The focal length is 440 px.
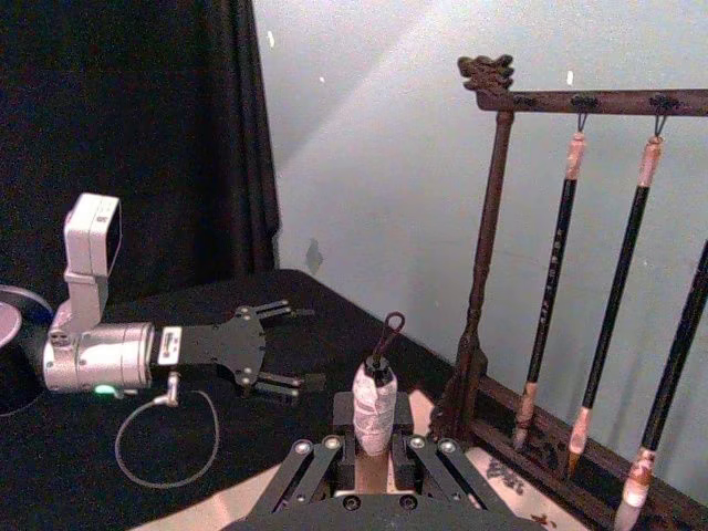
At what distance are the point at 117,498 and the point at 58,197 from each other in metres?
0.60

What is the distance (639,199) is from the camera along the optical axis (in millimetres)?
246

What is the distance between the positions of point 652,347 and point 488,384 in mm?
149

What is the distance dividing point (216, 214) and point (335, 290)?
1.094 feet

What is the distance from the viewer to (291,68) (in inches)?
30.73

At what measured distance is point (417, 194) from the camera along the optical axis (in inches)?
23.06

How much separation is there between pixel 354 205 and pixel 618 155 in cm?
41.0

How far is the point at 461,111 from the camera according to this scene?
0.50 meters

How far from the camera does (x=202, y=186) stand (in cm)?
92.0

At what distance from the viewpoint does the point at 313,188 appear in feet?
2.66

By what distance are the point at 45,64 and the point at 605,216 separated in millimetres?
863

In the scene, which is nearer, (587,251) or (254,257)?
(587,251)

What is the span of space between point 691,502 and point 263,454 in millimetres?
351

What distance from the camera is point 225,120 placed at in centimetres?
88.5

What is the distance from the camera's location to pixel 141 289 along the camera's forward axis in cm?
89.9

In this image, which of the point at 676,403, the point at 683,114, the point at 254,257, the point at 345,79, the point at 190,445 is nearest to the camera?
the point at 683,114

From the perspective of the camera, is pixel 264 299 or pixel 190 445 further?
pixel 264 299

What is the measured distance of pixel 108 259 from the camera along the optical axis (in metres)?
0.28

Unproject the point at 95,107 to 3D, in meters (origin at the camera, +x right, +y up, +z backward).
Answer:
(-0.460, 0.285, -0.777)

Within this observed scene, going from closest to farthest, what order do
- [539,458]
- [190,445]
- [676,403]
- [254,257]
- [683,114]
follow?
1. [683,114]
2. [539,458]
3. [676,403]
4. [190,445]
5. [254,257]

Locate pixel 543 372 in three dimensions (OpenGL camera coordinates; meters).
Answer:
(0.213, -0.118, -0.480)

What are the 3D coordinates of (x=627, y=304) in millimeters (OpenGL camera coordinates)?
(249, -35, -390)

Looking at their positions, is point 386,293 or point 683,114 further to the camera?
point 386,293
